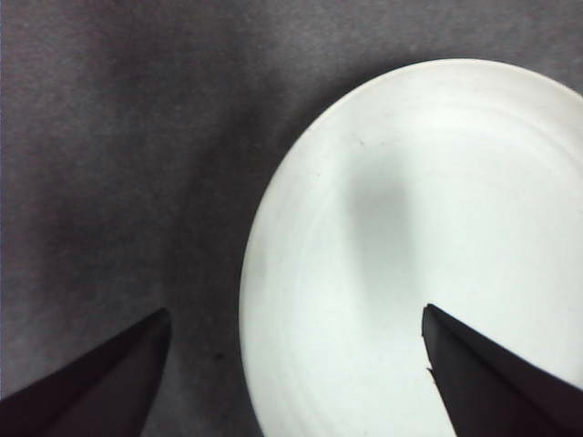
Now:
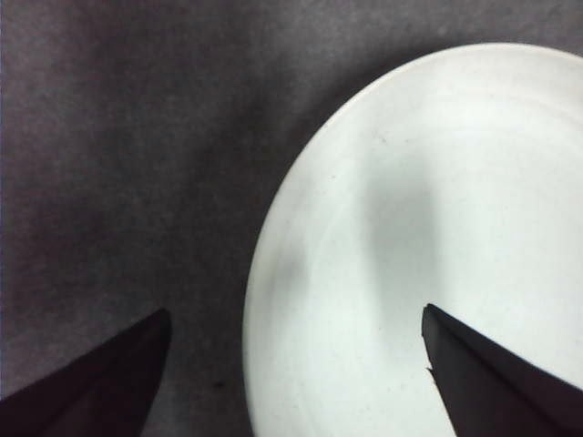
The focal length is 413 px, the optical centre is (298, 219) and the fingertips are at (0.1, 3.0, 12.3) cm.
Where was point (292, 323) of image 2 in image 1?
[283, 302]
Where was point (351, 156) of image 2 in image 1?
[333, 156]
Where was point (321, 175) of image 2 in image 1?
[307, 172]
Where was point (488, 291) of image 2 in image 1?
[457, 277]
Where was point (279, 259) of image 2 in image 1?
[270, 245]
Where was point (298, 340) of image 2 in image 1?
[288, 317]
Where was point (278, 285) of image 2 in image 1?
[270, 268]
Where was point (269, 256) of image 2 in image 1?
[261, 242]
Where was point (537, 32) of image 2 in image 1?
[498, 48]
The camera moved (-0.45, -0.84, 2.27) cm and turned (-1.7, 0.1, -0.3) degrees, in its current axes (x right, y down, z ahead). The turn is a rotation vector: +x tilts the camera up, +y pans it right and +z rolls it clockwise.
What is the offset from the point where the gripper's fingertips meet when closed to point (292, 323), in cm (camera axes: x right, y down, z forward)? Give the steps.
Same point in image 1: (283, 302)
Lens distortion: small
Corrected for the turn = (283, 302) rotated by (1.7, -0.1, 0.3) degrees = (282, 289)
Shift in y = 289 − 323 = -34 px
Pixels from centre = 289 − 219 = 70 px
Depth = (focal length × move down − pixels from centre × move ahead) / shift = (413 × (-0.84) − 70 × 2.27) / (-34) = (-346.92 − 158.9) / (-34) = -505.82 / (-34) = 14.9 cm
Right of the camera = (x − centre x) × depth / focal length = (292 − 298) × 14.9 / 413 = -0.2 cm
Down from the camera = (y − centre y) × depth / focal length = (323 − 219) × 14.9 / 413 = 3.8 cm
Offset = (right, down, depth) − fingertips = (-0.2, 3.8, 14.9) − (0.1, 3.0, 12.3) = (-0.3, 0.8, 2.6) cm
Between the fingers? no
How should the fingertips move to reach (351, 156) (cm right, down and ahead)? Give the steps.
Same point in image 1: (333, 156)
Lens distortion: small
Corrected for the turn = (333, 156) rotated by (1.7, -0.1, 0.3) degrees = (333, 144)
Shift in x = 333 − 351 = -18 px
Pixels from centre = 333 − 298 = 35 px
Depth = (focal length × move right − pixels from centre × move ahead) / shift = (413 × (-0.45) − 35 × 2.27) / (-18) = (-185.85 − 79.45) / (-18) = -265.3 / (-18) = 14.7 cm
Right of the camera = (x − centre x) × depth / focal length = (351 − 298) × 14.7 / 413 = 1.9 cm
Down from the camera = (y − centre y) × depth / focal length = (156 − 219) × 14.7 / 413 = -2.2 cm
Offset = (right, down, depth) − fingertips = (1.9, -2.2, 14.7) − (0.1, 3.0, 12.3) = (1.8, -5.2, 2.4) cm
Between the fingers? no
